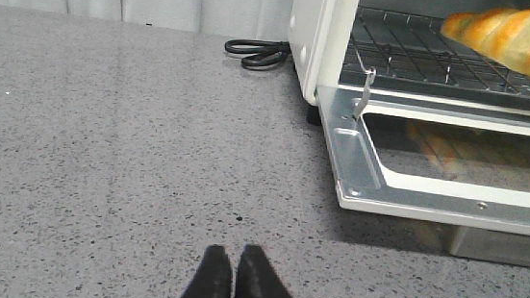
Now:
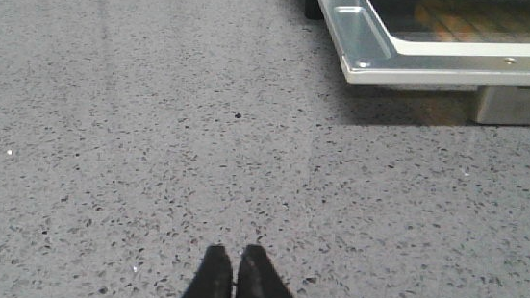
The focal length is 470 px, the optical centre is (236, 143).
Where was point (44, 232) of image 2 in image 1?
out of view
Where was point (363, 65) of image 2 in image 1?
[354, 194]
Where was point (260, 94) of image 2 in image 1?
[260, 198]
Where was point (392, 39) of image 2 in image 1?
[383, 169]
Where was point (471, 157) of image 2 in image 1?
[442, 288]
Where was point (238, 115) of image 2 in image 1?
[239, 218]
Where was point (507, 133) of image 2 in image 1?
[476, 267]
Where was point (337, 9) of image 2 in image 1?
[336, 130]
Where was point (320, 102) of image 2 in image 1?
[314, 213]
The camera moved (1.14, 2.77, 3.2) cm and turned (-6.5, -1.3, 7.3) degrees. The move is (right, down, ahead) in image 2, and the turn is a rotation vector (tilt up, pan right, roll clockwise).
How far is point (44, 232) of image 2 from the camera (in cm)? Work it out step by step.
Match in image 1: out of view, so can't triangulate
Estimated depth ≈ 18.9 cm
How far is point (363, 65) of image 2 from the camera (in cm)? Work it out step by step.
Match in image 1: (354, 194)
Lens distortion: small
Without the rotation = (354, 194) rotated by (6.5, 1.3, -7.3) degrees = (367, 125)
Shift in y = 125 - 65 = 60 px
Pixels from centre = 125 - 143 = -18 px
Depth = (focal length · move down - pixels from centre · move ahead) / shift = (470 · 2.77 - (-18) · 3.2) / 60 = (1301.9 - (-57.6)) / 60 = 1359.5 / 60 = 22.7 cm
